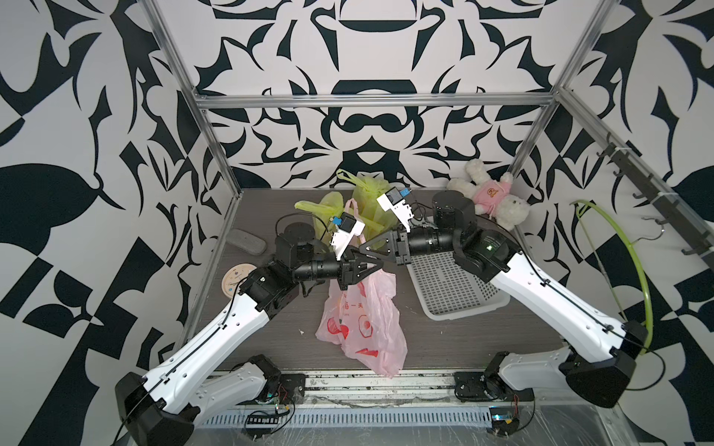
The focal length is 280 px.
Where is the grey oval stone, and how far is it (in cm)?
(254, 245), 100.8 cm
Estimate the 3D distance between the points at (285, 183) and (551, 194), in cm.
103.0
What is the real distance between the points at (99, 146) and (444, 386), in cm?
101.2
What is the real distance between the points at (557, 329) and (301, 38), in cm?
92.3
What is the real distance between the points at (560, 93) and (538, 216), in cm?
41.6
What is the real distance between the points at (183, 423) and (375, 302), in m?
0.379
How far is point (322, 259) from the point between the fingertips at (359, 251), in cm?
7.5
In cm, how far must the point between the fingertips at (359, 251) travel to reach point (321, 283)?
11.6
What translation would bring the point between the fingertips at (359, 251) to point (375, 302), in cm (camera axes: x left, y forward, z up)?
-3.6, 4.7, -12.0
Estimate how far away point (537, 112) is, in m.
0.992
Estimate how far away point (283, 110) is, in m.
0.995
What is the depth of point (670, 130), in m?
0.610
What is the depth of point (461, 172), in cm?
120.1
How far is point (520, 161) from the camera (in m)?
1.132
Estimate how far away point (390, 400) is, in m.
0.741
